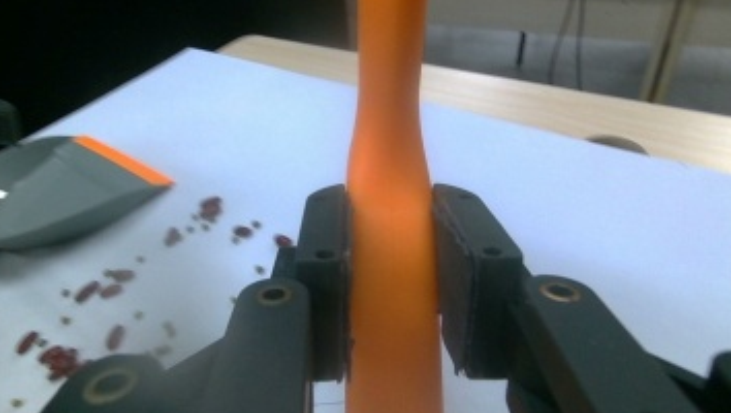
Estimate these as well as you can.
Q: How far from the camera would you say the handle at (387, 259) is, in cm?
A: 9.0 cm
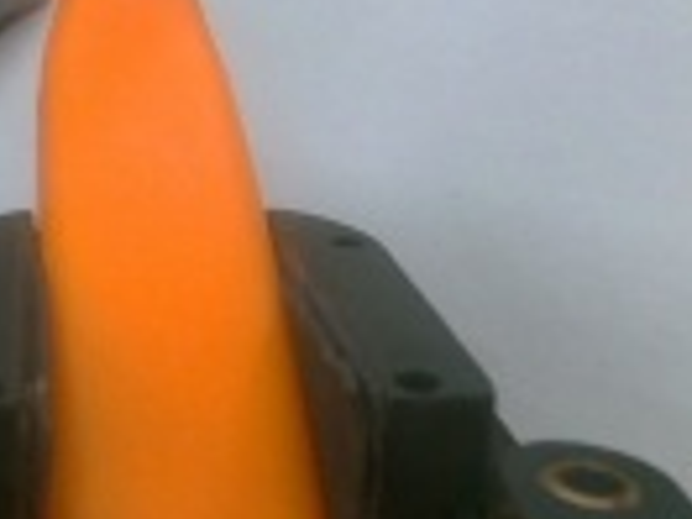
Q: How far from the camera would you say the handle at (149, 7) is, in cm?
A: 10.9 cm
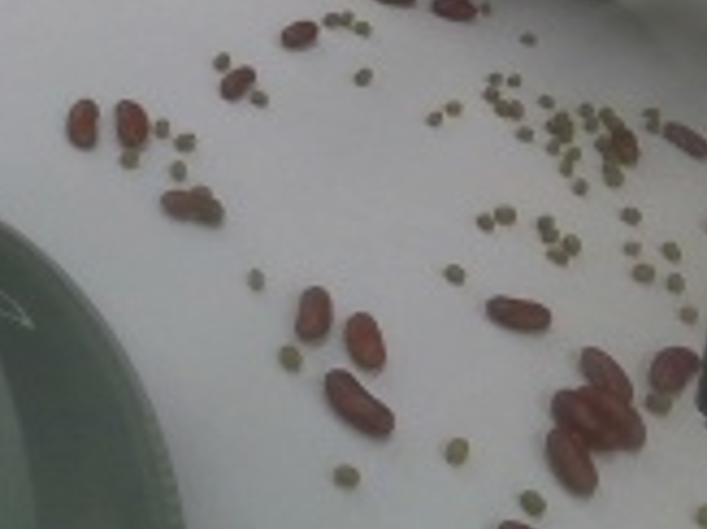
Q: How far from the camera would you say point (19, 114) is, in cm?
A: 24.6 cm
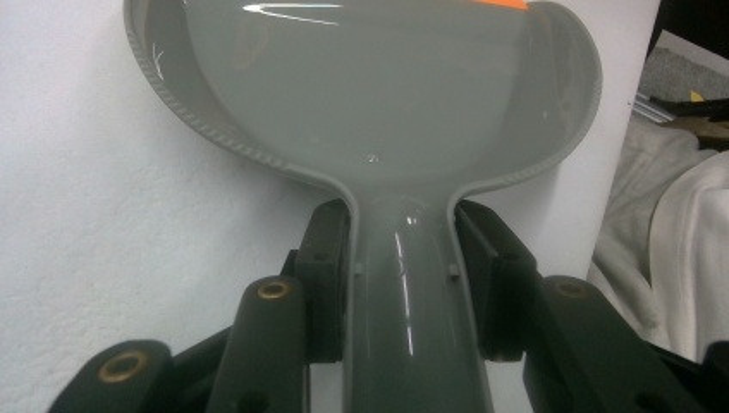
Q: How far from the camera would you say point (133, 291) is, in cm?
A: 11.8 cm
